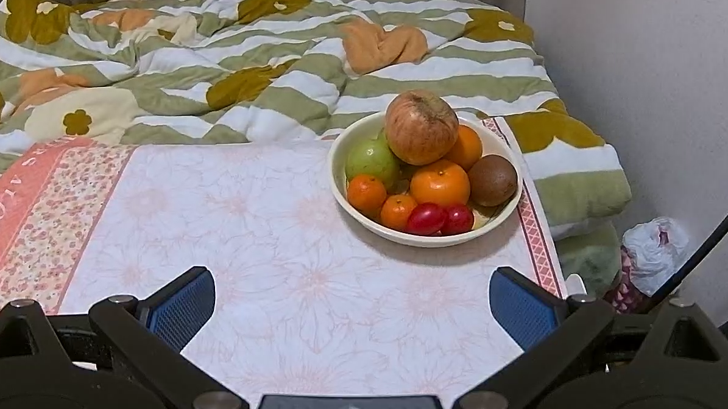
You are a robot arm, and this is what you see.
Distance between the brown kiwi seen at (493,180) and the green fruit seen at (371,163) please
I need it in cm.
11.9 cm
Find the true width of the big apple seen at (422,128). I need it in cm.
7.0 cm
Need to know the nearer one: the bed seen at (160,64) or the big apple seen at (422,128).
the big apple
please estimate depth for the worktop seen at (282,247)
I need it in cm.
42.5 cm
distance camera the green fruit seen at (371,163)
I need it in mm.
442 mm
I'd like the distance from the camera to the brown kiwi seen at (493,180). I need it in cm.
42.0 cm
